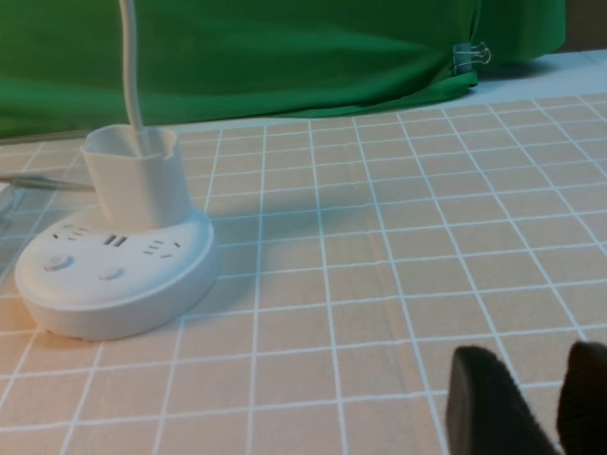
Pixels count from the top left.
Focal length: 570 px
**Question:** Distance, the desk lamp at pixel (116, 279) to the binder clip at pixel (470, 55)? A rough figure will do.
**Answer:** Somewhere around 46cm.

**Question:** Distance, the surface at (209, 409) to the surface at (447, 387)? A rough figure will do.
**Answer:** Somewhere around 13cm.

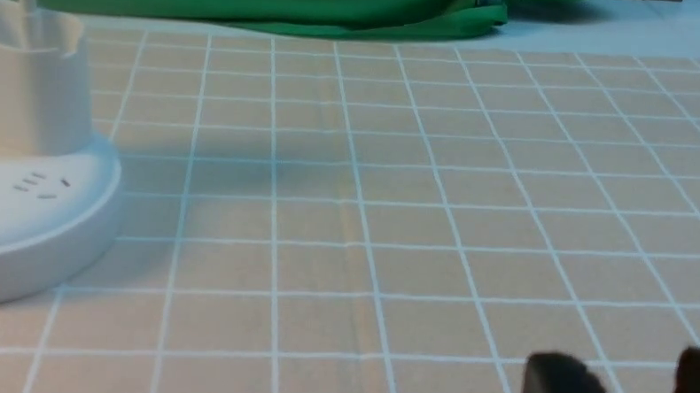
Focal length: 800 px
**Question:** Distance, the surface at (223, 9) to the surface at (255, 144)? A rough figure will do.
**Answer:** Somewhere around 19cm.

**Question:** Distance, the surface at (450, 193) to the surface at (497, 242)? A rough figure will do.
**Answer:** Somewhere around 5cm.

